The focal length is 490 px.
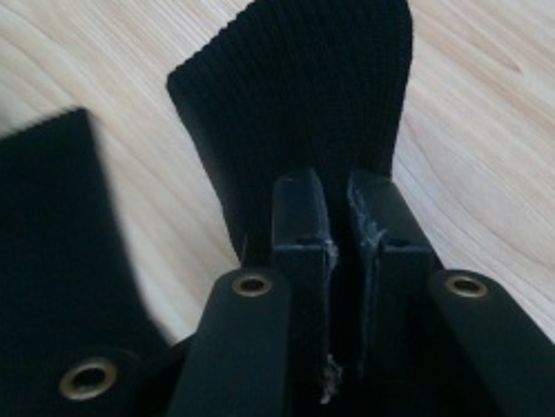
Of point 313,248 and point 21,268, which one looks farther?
point 21,268

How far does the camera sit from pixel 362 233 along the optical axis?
8.4 centimetres

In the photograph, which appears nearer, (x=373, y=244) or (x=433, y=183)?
(x=373, y=244)

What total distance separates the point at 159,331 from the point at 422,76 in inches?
6.12

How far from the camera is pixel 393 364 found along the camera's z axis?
79 millimetres

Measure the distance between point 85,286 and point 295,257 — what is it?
0.125m

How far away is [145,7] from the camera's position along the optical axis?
0.230 m

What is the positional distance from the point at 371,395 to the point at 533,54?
20.5 cm

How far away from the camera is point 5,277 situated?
17.5 cm

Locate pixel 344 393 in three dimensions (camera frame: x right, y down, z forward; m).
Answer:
(0.011, 0.031, 0.083)

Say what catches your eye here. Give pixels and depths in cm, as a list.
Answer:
- ribbed black sock (302, 99): 10.2 cm

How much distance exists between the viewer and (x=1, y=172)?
191 mm

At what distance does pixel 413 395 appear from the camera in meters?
0.076

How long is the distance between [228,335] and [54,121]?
17.3 centimetres

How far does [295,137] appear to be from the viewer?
10.3 centimetres

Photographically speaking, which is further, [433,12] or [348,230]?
[433,12]

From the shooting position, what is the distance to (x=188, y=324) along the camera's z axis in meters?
0.175

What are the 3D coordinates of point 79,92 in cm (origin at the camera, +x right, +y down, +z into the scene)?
(-8.7, -5.1, 21.2)
